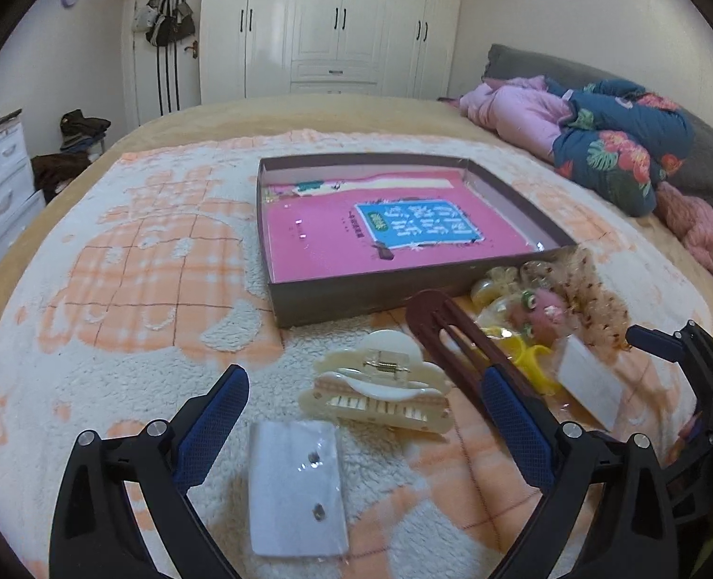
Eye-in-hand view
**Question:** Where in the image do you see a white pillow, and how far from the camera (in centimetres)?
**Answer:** not found

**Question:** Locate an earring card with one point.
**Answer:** x=295, y=489

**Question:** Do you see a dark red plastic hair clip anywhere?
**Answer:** yep

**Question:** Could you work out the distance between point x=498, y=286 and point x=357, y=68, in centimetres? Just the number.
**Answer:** 271.2

